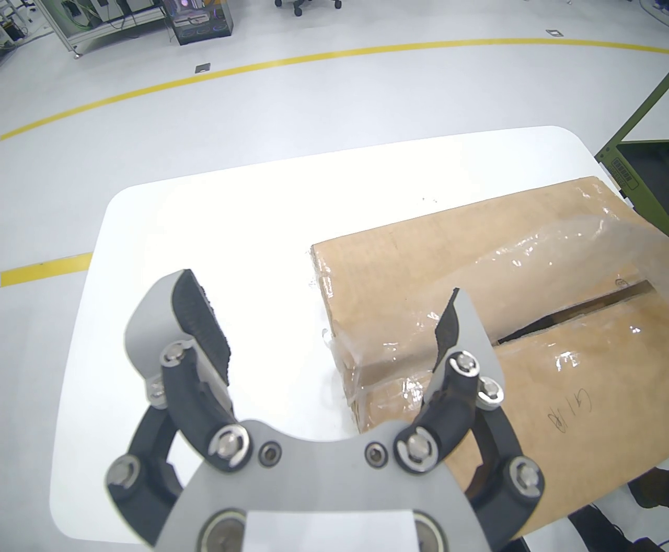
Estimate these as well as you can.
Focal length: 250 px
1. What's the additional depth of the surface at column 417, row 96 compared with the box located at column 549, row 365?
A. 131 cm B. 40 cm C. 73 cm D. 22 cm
A. 131 cm
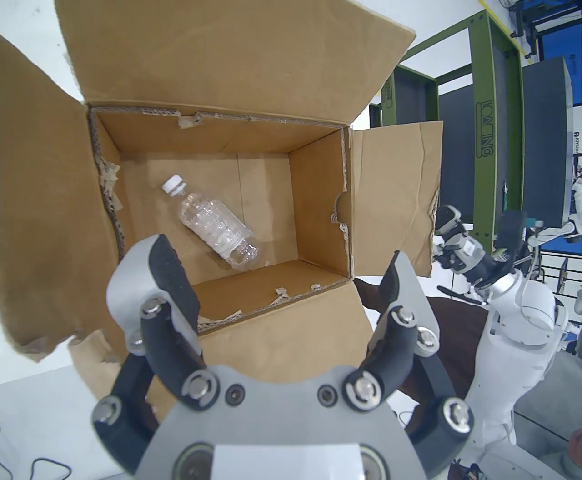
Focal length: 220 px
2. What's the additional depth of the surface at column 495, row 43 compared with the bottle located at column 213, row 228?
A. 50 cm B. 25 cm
B. 25 cm
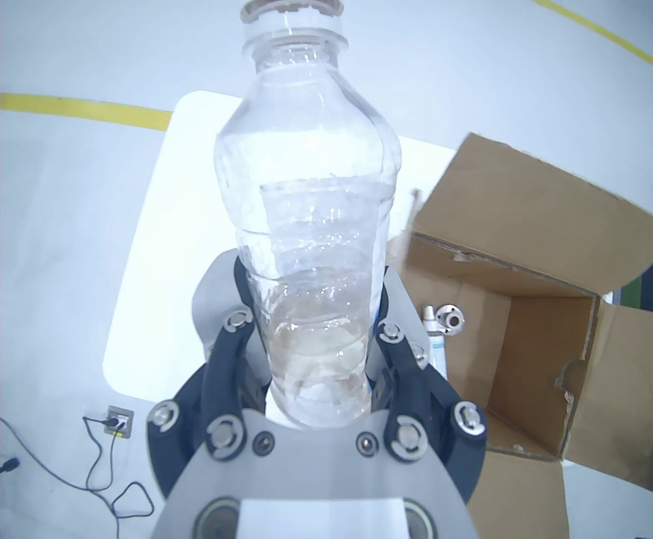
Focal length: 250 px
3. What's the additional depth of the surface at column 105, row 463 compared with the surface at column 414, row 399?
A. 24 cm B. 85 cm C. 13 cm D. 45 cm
B. 85 cm
